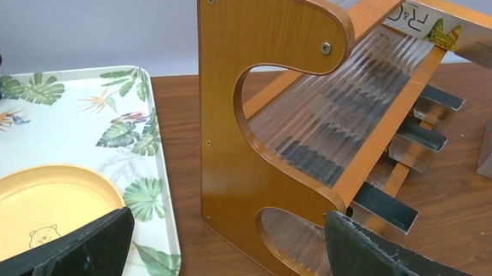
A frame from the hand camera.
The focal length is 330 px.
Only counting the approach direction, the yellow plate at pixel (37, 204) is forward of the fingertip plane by 6.2 inches.
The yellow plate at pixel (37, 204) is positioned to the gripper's left.
